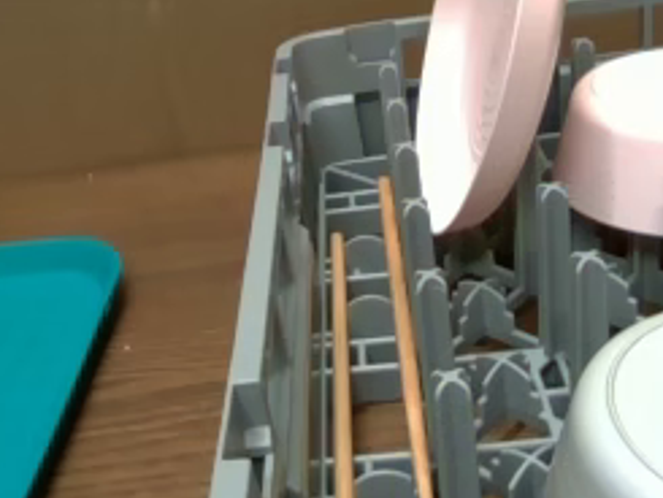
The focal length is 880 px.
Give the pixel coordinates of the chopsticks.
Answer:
(409, 382)

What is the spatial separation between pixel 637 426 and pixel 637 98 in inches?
8.37

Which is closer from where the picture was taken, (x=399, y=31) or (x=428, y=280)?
(x=428, y=280)

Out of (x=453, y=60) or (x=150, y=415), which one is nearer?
(x=150, y=415)

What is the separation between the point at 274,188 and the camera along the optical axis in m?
0.350

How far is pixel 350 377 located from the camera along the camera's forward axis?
38.0 centimetres

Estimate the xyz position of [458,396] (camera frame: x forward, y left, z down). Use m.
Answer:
(0.241, -0.034, 0.039)

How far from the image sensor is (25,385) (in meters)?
0.426

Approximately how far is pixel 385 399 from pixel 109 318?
171 mm

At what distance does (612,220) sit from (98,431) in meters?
0.244

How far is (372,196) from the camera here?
51.0 cm

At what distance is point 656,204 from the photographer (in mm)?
372

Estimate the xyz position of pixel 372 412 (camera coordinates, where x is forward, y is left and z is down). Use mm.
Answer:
(374, -16, 67)

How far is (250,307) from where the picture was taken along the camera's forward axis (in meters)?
0.277

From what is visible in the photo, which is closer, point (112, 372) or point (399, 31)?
point (112, 372)

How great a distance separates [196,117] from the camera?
24.97 inches

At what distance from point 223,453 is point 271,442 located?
0.024m

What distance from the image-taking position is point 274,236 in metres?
0.313
